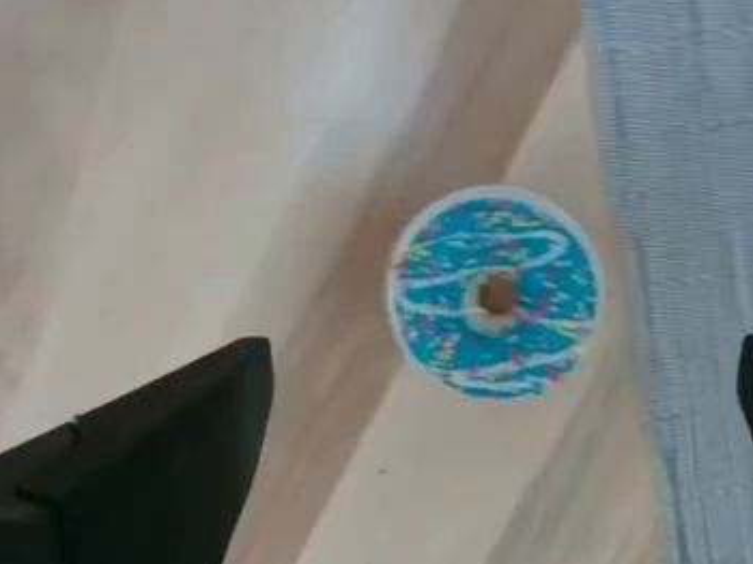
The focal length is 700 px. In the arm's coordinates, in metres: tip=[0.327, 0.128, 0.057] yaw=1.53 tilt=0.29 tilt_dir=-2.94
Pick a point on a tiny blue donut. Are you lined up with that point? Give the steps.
Tiny blue donut: pixel (493, 293)
Going straight down, the gripper lands at: (509, 319)
Error right in the image: about -0.003 m
Error up in the image: about 0.006 m
Image right, in the arm's axes = (cos(yaw), sin(yaw)) = (cos(1.53), sin(1.53)) = (0.041, 0.999)
Image up, in the arm's axes = (-sin(yaw), cos(yaw)) = (-0.999, 0.041)
Move = error right * image right + error up * image up = -0.003 * (0.041, 0.999) + 0.006 * (-0.999, 0.041) = (-0.006, -0.003) m
New position = tip + move = (0.327, 0.128) + (-0.006, -0.003) = (0.321, 0.125) m
Distance to move = sqrt((-0.006)^2 + (-0.003)^2) = 0.007 m
Lined up (within 0.02 m)? 0.007 < 0.02, so yes
